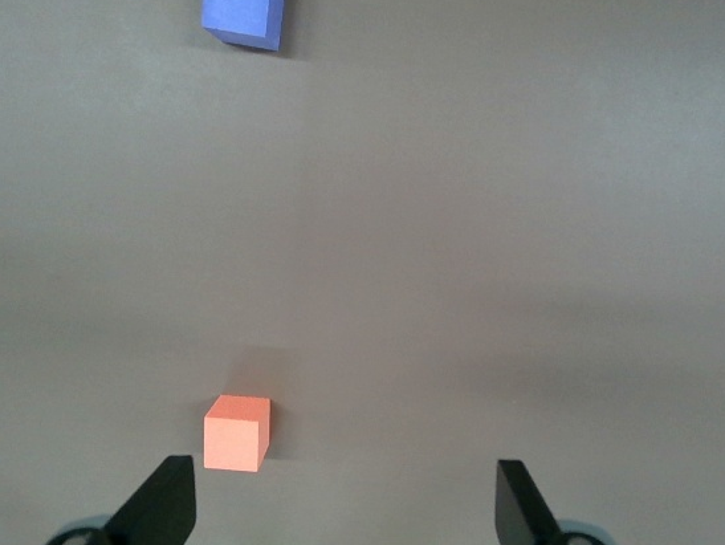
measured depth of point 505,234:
57 centimeters.
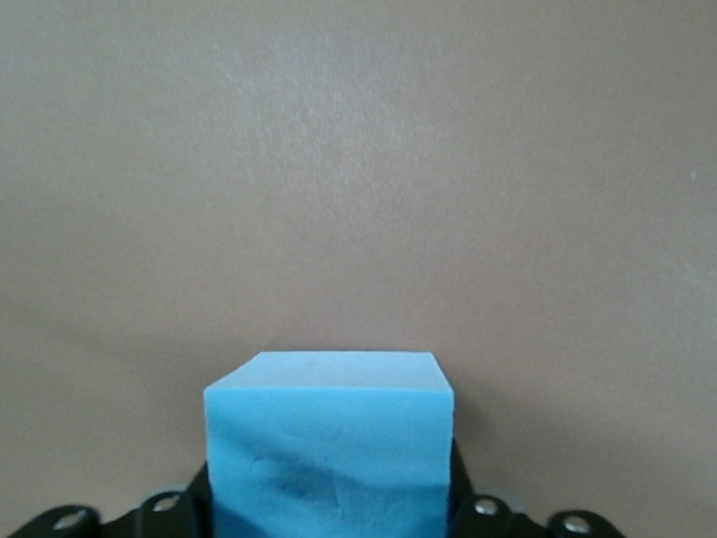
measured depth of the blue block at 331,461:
12 centimeters.
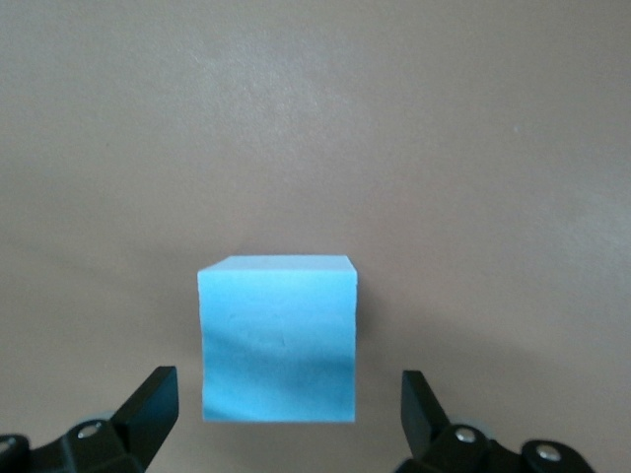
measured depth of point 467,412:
21 centimeters.
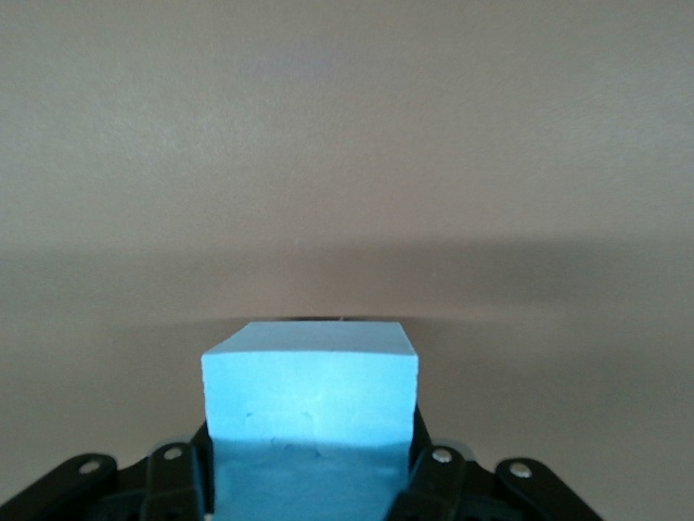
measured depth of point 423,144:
18 centimeters.
